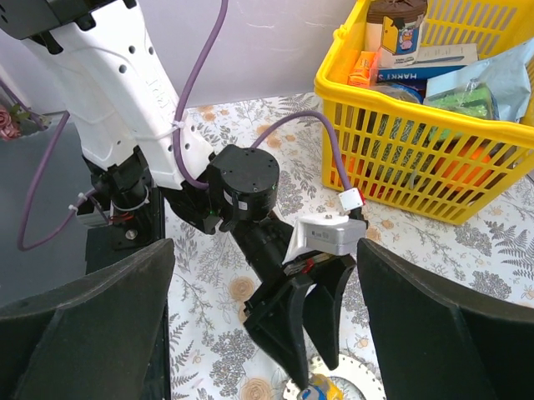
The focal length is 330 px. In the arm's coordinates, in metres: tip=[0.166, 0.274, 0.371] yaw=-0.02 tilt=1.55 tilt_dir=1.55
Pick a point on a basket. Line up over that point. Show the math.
Basket: at (433, 167)
Going straight down, the gripper lands at: (266, 387)
Error right in the image ≈ 0.242 m
Error up in the image ≈ 0.261 m
Image right, in the arm's axes = (cos(yaw), sin(yaw)) = (cos(-0.02), sin(-0.02)) = (1.000, -0.020)
Image up, in the arm's axes = (-sin(yaw), cos(yaw)) = (0.020, 1.000)
Move = error right × image right + error up × image up = 0.242 × (1.000, -0.020) + 0.261 × (0.020, 1.000) = (0.247, 0.256) m
Target = tip + move = (0.166, 0.274) + (0.247, 0.256) = (0.413, 0.530) m
Distance to move = √(0.247² + 0.256²) = 0.356 m
Lined up to begin with (within 0.02 m)? 0.356 ≥ 0.02, so no
